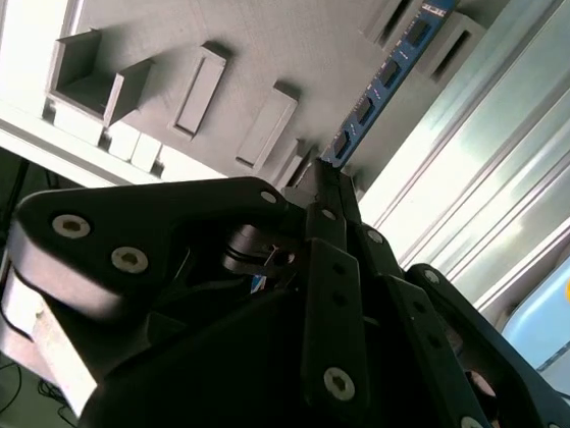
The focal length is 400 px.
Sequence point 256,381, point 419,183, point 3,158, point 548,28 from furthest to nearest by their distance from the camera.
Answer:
point 3,158, point 419,183, point 548,28, point 256,381

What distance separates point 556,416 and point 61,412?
2.137 metres

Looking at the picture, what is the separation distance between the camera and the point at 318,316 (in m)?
0.076

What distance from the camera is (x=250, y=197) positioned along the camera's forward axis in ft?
0.355

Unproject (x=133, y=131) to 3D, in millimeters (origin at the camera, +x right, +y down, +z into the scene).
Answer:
(-104, -56, 281)

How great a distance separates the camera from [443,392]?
0.069 m

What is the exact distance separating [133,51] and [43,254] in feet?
0.706

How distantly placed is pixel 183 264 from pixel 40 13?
23.2cm

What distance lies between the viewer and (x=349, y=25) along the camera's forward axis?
228 mm

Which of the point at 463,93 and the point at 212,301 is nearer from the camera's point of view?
the point at 212,301

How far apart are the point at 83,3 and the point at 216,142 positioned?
0.109m

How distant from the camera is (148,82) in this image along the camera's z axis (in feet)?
0.837

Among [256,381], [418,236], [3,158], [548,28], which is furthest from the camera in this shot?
[3,158]

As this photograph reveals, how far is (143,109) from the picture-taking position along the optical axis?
0.265m

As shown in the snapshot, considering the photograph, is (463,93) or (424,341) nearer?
(424,341)

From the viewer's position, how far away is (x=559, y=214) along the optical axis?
27.9cm

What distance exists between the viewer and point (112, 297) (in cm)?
6.6

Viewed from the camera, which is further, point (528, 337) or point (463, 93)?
point (528, 337)

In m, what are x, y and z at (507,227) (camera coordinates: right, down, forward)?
(0.163, 0.010, 0.289)

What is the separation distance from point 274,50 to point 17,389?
2033 millimetres

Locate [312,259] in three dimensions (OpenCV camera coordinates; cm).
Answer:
(0.6, 1.0, 9.2)

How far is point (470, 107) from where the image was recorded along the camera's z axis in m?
0.249

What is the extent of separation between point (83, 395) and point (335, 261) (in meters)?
0.057
